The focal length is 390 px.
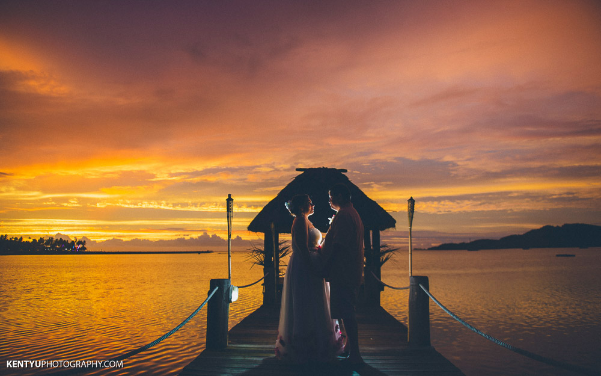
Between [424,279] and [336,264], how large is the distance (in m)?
2.01

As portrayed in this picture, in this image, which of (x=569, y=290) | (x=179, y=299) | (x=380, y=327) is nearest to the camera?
(x=380, y=327)

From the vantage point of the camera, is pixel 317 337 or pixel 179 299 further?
pixel 179 299

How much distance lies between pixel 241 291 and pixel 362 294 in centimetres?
1668

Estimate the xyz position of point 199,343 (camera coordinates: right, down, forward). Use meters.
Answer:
(-2.90, 4.46, 11.37)

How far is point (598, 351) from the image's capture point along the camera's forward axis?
1185 cm

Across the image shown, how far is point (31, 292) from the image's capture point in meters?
27.0

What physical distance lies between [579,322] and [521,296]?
29.5 feet

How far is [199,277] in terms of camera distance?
149ft

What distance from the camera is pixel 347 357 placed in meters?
4.77

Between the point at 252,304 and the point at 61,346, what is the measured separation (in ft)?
30.1

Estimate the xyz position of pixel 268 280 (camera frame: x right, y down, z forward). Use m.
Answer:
(-0.94, 2.70, 11.58)

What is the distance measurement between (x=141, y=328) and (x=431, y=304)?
13.4 meters

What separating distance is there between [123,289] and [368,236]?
83.5 ft

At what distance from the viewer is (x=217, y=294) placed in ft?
18.9

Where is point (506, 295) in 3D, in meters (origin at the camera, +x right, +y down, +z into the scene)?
(13.16, 6.86, 25.17)

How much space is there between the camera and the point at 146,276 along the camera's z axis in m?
48.2

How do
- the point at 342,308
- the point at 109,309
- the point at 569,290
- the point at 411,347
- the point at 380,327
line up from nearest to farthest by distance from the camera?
1. the point at 342,308
2. the point at 411,347
3. the point at 380,327
4. the point at 109,309
5. the point at 569,290

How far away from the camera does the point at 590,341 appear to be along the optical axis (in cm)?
1302

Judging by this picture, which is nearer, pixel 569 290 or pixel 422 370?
pixel 422 370

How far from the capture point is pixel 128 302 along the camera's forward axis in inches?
848

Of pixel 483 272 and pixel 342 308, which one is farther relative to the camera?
pixel 483 272

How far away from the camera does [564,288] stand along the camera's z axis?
2958cm
